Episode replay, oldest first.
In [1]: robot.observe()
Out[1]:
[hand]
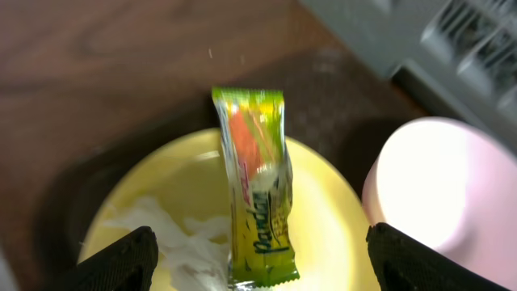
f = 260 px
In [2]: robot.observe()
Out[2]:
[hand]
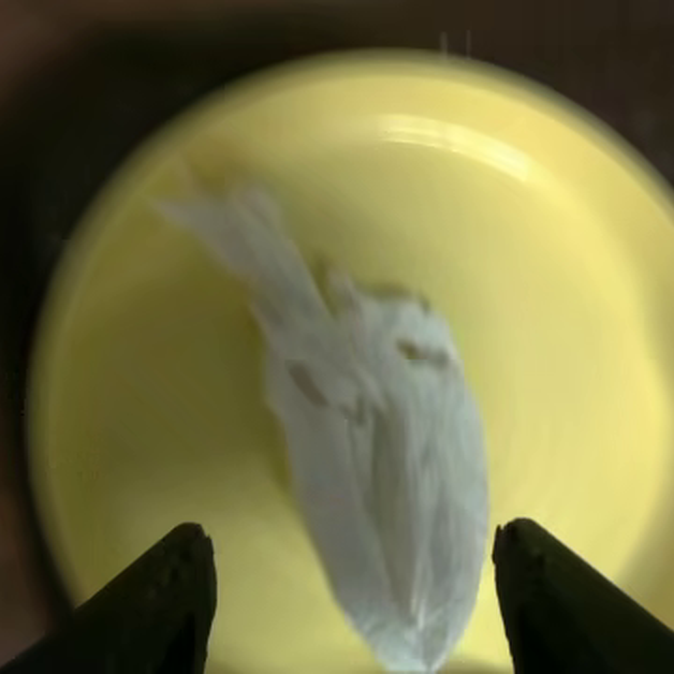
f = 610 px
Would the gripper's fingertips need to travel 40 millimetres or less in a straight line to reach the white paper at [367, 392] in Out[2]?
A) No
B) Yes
A
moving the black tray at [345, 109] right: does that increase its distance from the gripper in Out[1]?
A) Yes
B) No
A
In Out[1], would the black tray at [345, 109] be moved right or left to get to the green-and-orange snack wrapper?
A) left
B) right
A
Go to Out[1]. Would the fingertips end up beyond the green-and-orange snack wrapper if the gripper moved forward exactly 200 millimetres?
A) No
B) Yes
B
